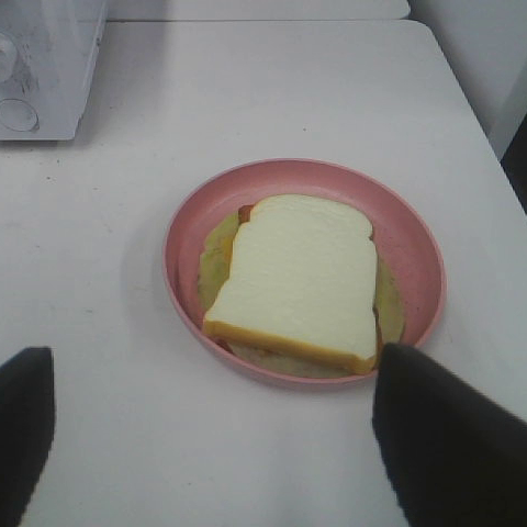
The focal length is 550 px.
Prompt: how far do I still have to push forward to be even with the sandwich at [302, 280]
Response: roughly 24 centimetres

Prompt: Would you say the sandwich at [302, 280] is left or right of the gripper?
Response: right

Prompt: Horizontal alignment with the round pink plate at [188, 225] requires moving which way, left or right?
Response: left

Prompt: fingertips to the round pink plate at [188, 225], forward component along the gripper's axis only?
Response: roughly 33 centimetres

